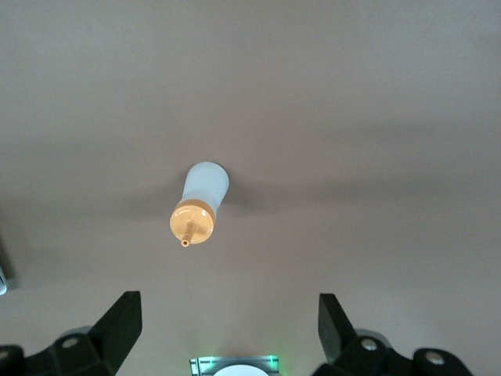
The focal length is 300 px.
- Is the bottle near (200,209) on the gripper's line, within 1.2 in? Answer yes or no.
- No.
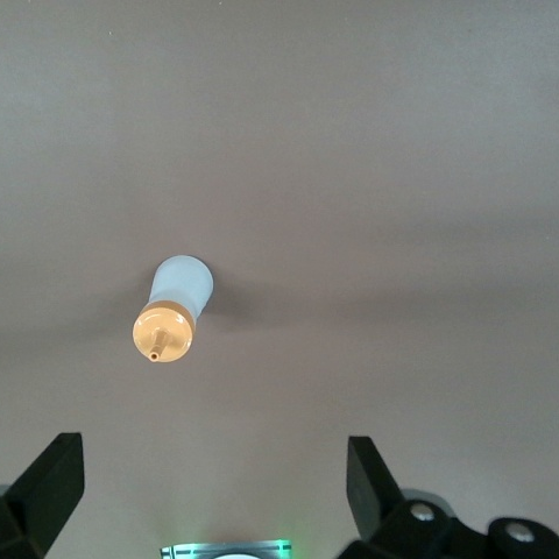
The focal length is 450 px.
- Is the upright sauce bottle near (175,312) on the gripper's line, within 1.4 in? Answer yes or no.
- No.
